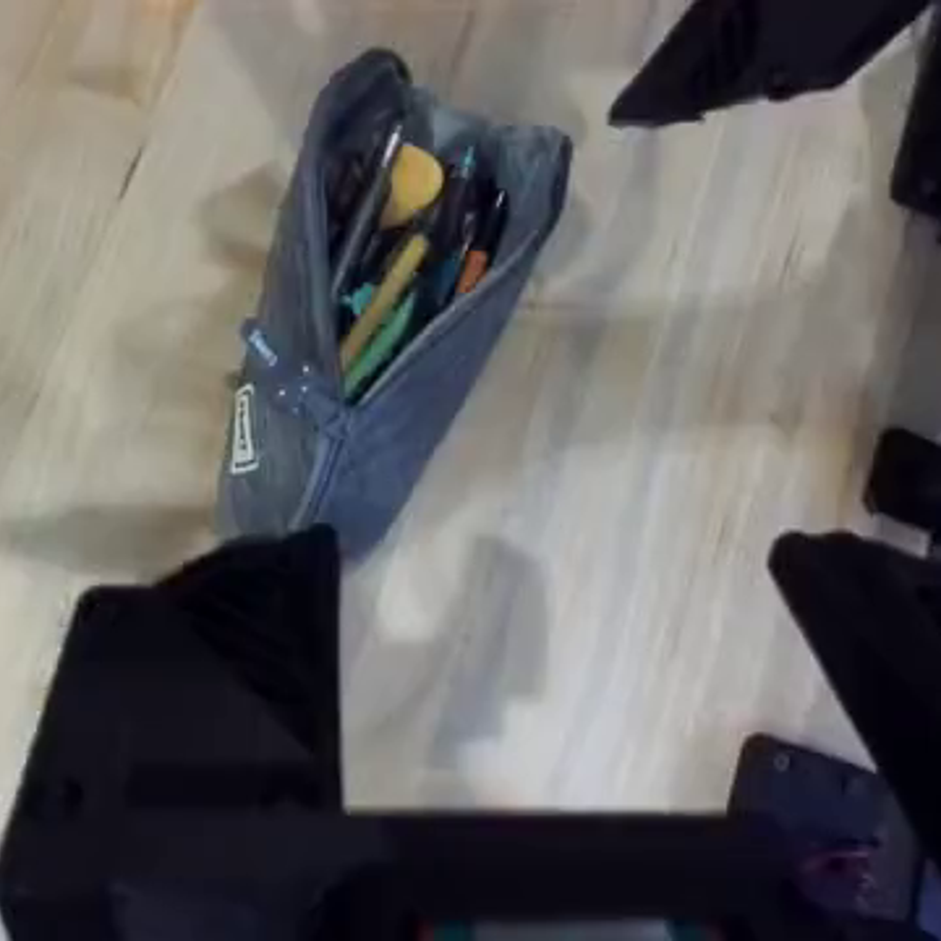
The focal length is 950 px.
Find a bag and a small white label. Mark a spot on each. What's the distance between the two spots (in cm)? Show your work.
Bag: pixel (325, 456), depth ≈ 37.1 cm
Small white label: pixel (241, 456), depth ≈ 41.7 cm
Offset in the image plane ≈ 3.8 cm
Depth offset = 41.7 - 37.1 = 4.6 cm
Total distance = sqrt(offset in the image plane^2 + depth offset^2) = sqrt(3.8^2 + 4.6^2) = 6.0 cm
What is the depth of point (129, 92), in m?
0.470
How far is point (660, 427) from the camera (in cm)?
48.6
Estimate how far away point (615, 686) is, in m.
0.466
